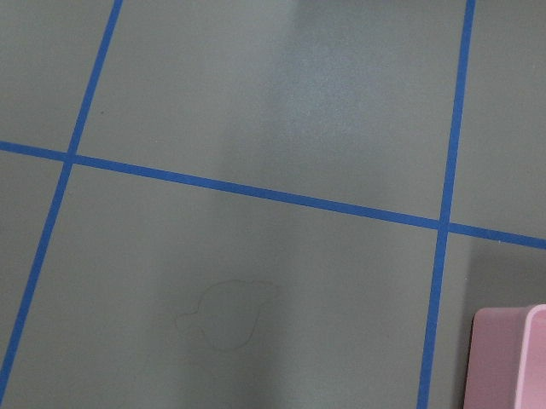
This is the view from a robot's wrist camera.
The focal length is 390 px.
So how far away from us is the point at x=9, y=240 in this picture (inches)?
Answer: It's 16.3 in away.
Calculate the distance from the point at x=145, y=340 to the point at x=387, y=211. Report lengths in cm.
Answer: I get 27.7 cm.
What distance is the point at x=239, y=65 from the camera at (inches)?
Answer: Close to 17.4 in.
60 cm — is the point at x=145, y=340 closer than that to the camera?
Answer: yes
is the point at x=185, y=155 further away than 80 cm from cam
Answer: no
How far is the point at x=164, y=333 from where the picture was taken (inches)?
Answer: Looks like 15.5 in.
